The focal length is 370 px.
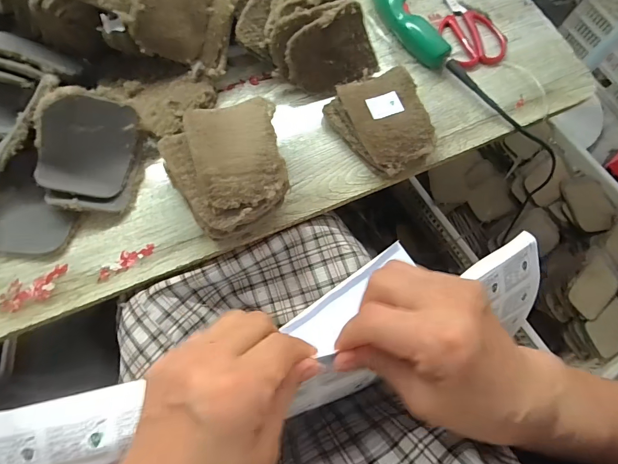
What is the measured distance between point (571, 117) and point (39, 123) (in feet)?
4.557

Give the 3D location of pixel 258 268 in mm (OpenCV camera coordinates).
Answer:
(-63, 45, 470)

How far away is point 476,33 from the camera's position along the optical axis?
1.780 feet

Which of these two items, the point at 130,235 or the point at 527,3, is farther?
the point at 527,3

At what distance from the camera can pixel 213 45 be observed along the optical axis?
47.5cm

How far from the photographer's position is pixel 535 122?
500 millimetres

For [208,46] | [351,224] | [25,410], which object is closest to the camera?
[25,410]

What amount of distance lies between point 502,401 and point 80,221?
462 millimetres

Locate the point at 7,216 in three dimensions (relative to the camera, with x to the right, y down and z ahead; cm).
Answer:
(-35.5, -2.0, 44.1)

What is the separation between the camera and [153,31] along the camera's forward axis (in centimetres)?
43.7

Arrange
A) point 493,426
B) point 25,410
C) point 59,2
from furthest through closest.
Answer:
point 59,2, point 25,410, point 493,426

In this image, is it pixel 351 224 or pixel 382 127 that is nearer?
pixel 382 127

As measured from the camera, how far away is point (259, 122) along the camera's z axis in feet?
1.349

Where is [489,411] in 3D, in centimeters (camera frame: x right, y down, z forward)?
(9.0, 8.9, 18.5)

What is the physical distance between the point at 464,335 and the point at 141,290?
0.371 meters

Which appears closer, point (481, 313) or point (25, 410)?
point (481, 313)

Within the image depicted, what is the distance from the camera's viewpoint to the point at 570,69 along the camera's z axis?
21.06 inches

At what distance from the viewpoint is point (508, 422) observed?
186 millimetres

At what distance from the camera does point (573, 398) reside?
0.690 ft

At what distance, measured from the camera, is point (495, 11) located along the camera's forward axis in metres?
0.562

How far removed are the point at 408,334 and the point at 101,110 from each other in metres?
0.409

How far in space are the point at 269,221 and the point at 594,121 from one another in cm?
118.6

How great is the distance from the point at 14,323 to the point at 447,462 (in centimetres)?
44.5
